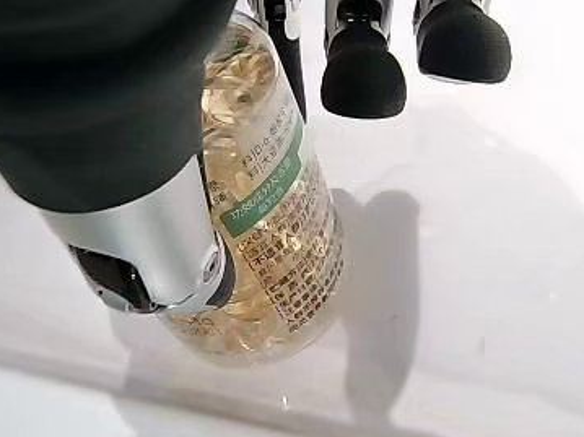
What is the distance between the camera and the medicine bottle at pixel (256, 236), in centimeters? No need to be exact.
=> About 10 centimeters.
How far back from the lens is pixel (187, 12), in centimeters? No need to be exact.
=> Somewhere near 4 centimeters.
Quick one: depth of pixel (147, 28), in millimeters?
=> About 40 millimeters from the camera.
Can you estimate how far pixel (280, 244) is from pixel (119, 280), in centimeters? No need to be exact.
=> Around 4 centimeters.
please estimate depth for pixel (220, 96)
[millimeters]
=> About 85 millimeters.
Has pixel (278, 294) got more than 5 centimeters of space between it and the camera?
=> Yes.
